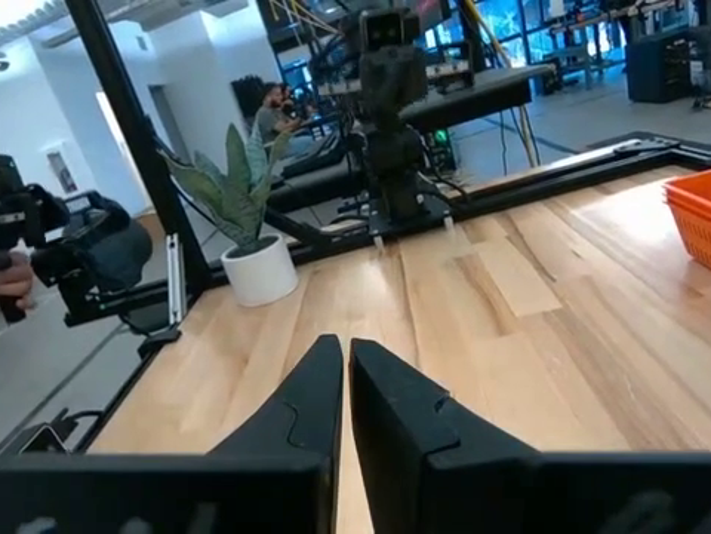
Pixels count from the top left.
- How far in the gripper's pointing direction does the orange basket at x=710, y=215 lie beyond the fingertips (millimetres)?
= 270
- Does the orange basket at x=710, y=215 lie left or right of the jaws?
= right
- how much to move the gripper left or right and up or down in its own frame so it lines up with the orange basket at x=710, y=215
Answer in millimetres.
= right 309, down 36
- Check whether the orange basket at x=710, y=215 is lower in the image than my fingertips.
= no
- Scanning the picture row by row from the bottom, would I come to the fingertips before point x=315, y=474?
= no
